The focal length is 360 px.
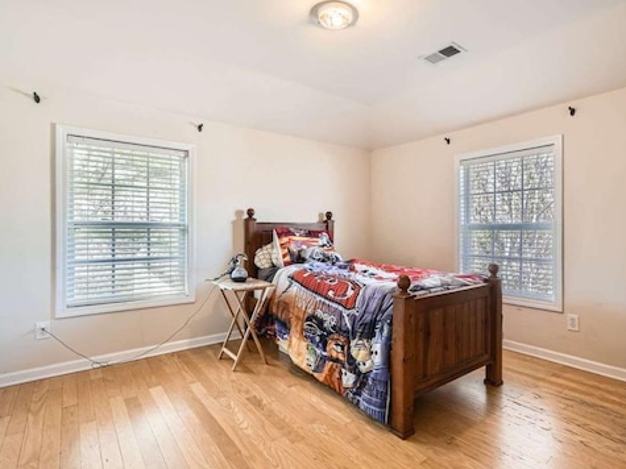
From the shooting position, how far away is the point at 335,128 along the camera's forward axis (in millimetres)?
4194

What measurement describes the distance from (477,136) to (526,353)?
85.1 inches

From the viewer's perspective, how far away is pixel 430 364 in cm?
216

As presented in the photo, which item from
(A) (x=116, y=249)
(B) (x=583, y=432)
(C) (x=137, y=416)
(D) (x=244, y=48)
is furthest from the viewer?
(A) (x=116, y=249)

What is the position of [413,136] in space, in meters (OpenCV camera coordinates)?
(1.20, -1.16, 4.13)

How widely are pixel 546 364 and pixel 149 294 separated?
3.53 m

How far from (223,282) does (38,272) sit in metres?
1.35

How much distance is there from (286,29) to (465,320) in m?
2.34

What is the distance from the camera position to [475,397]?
7.95 feet

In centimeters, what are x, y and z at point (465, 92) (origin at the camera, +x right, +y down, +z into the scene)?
(142, -131, 319)

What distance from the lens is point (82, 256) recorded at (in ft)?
10.1

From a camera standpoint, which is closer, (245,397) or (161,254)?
(245,397)

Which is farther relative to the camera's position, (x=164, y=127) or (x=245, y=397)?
(x=164, y=127)

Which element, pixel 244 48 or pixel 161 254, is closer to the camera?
pixel 244 48

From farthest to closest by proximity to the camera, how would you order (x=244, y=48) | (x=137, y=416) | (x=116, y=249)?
(x=116, y=249) > (x=244, y=48) > (x=137, y=416)

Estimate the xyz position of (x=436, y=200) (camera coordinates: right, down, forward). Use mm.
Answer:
(1422, -384, 3966)

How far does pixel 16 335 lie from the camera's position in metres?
2.85

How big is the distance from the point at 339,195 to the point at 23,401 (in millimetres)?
3435

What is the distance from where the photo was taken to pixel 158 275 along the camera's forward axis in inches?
134

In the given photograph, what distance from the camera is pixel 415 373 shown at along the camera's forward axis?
206 centimetres

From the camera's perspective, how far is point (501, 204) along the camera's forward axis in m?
3.38

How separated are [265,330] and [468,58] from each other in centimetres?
293

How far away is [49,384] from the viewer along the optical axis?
282 centimetres
